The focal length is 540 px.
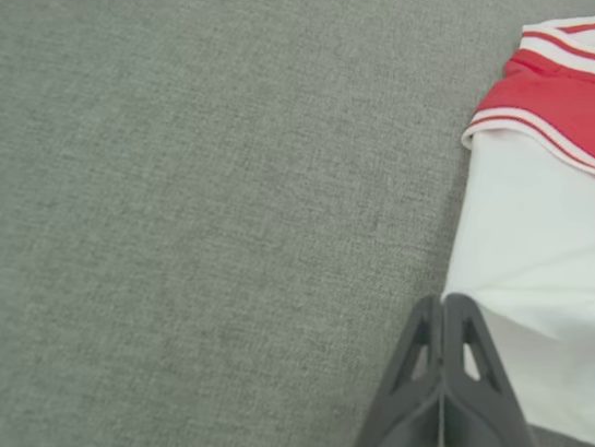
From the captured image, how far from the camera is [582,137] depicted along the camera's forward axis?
0.604 ft

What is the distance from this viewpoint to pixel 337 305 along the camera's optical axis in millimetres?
154

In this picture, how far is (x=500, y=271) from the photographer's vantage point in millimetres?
149

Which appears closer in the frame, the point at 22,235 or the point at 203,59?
the point at 22,235

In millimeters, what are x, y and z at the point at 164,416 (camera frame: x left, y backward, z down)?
(32, -140, 48)

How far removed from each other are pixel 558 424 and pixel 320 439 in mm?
66

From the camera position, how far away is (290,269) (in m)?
0.16

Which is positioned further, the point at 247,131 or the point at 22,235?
the point at 247,131

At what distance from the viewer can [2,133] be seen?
0.603ft

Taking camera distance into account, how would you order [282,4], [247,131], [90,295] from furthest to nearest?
[282,4]
[247,131]
[90,295]

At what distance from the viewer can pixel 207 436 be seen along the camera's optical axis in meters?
0.14

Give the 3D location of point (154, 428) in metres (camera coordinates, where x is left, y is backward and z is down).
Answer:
(0.034, -0.139, 0.050)

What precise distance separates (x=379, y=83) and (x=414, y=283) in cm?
8.7

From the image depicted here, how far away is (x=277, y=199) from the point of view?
0.568 ft

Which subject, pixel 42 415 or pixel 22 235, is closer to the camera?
pixel 42 415

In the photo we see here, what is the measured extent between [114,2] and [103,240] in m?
0.11

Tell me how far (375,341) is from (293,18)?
0.14 m

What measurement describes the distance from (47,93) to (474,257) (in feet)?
0.47

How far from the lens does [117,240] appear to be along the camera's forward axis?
165 millimetres

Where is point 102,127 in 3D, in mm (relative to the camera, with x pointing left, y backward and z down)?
(58, -187, -29)

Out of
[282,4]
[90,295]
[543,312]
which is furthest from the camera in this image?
[282,4]

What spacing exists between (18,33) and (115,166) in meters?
0.07

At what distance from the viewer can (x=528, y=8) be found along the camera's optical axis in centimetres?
26.4
